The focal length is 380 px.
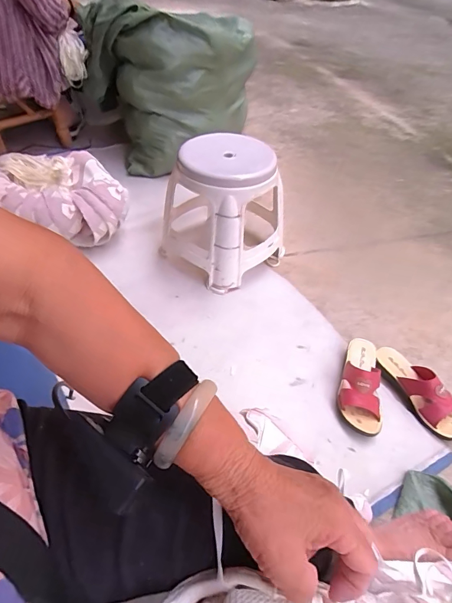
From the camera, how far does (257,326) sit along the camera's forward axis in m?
0.95

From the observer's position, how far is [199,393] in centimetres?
26.5

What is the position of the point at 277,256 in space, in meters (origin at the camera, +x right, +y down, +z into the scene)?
(0.155, -0.134, 1.151)

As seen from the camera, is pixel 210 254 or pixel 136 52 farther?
pixel 136 52

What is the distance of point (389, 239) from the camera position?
1.26 metres

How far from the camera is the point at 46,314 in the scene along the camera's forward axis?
24.8cm

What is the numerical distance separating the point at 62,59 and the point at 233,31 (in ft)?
2.05

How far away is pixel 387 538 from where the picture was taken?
0.57 meters

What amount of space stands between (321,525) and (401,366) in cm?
70.8

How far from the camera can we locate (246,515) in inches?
9.21

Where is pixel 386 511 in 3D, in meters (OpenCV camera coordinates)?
(0.288, 0.378, 0.687)

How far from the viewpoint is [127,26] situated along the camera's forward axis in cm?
109.9

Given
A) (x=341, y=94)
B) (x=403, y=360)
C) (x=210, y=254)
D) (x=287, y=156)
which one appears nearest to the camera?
(x=403, y=360)

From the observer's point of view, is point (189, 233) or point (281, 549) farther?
point (189, 233)

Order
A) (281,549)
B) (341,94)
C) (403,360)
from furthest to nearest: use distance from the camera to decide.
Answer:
(341,94)
(403,360)
(281,549)

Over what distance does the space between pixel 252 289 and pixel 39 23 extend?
41.96 inches

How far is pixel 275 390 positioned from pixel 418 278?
56.7cm

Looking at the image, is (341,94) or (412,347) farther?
(341,94)

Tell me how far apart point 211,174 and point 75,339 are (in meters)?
0.70

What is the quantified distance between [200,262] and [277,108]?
1415 mm

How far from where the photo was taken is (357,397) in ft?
2.52

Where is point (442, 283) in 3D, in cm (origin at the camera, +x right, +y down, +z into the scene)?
(61.7, -5.1, 109.3)

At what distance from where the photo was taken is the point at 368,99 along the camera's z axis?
2.27 meters
